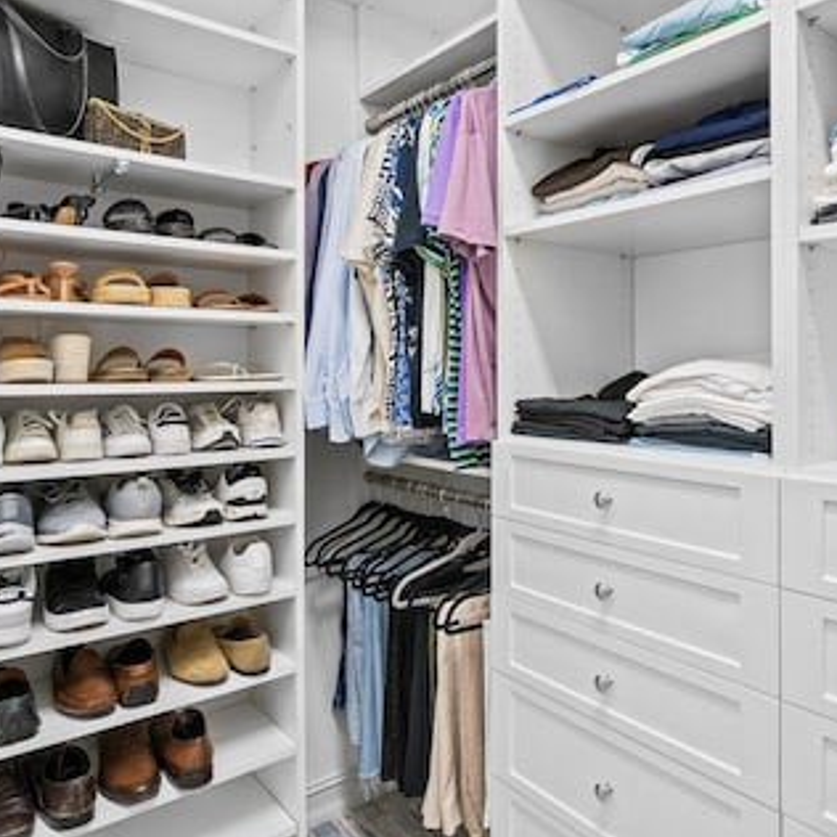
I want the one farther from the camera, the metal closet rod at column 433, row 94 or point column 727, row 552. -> The metal closet rod at column 433, row 94.
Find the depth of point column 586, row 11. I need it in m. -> Around 1.51 meters.
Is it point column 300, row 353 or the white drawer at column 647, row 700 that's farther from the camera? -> Point column 300, row 353.
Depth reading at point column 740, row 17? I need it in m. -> Around 1.11 meters.
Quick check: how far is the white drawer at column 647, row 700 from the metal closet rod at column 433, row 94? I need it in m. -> Around 1.23 meters.
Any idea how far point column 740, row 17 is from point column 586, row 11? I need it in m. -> Around 0.47 meters.
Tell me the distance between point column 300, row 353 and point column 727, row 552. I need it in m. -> Around 0.93 meters.
